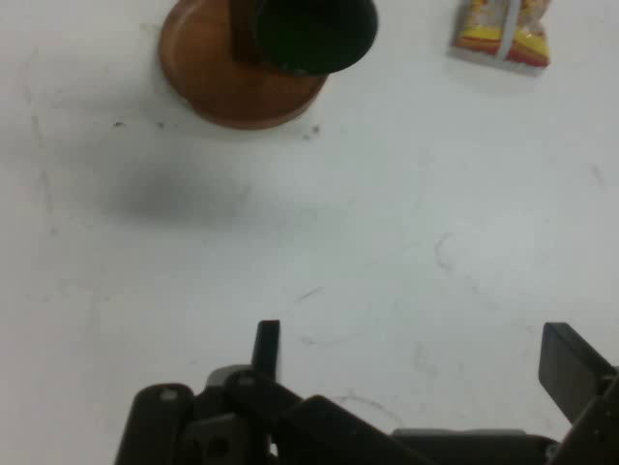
the green mug @ x=310, y=33 distance to camera (centimetres)	42.2
the spot at x=370, y=323 observed depth (centimetres)	45.3
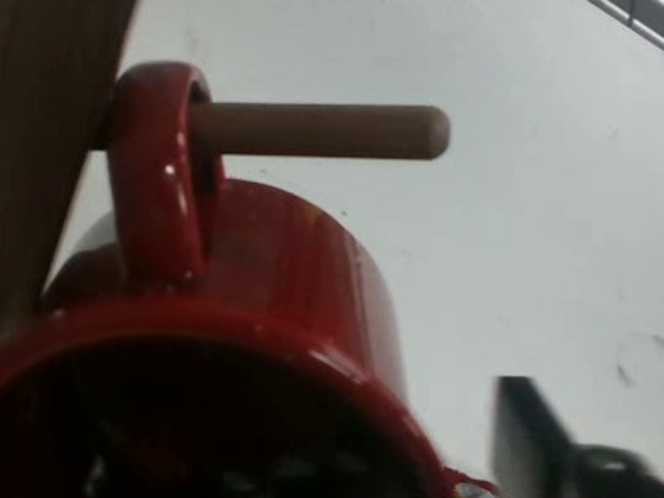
the horizontal peg @ x=318, y=129 distance to camera (centimetres)	17.4
the spot at x=495, y=230 observed depth (centimetres)	58.4
